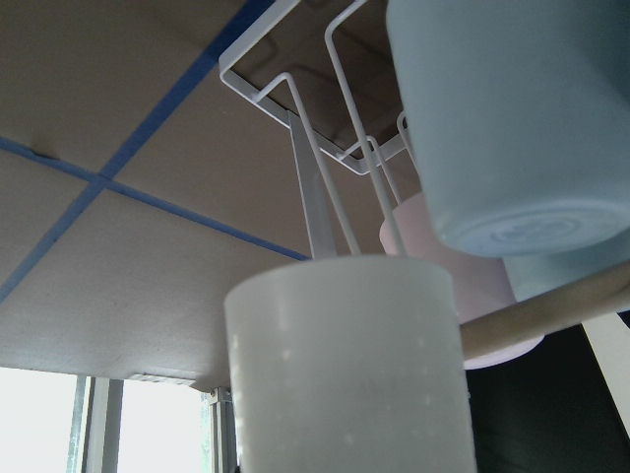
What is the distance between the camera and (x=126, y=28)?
0.735 feet

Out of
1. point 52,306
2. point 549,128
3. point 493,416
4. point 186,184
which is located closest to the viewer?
point 549,128

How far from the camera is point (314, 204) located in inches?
10.01

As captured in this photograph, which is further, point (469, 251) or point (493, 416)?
point (493, 416)

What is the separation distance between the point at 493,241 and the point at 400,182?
237 mm

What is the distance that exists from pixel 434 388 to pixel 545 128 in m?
0.067

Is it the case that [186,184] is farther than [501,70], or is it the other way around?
[186,184]

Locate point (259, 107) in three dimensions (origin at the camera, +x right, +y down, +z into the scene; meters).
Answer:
(-0.033, -0.073, 0.263)

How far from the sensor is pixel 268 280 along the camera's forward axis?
0.349 ft

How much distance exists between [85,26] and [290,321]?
0.657 ft

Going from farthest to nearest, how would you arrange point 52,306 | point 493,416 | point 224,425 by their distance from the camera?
point 224,425
point 493,416
point 52,306

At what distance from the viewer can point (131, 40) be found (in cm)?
23.0

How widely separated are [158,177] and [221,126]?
0.216ft

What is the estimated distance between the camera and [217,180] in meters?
0.330

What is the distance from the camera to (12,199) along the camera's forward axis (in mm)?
315

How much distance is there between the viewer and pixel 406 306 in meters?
0.102

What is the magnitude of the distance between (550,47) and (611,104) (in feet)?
0.066

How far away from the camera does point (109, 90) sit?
0.828 ft

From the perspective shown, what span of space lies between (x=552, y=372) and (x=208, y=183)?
465 mm

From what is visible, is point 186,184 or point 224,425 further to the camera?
point 224,425

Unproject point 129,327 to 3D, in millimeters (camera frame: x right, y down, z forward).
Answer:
(-213, 106, 520)

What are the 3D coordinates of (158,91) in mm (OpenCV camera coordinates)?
(-89, -81, 258)

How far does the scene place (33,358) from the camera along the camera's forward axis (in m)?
0.558
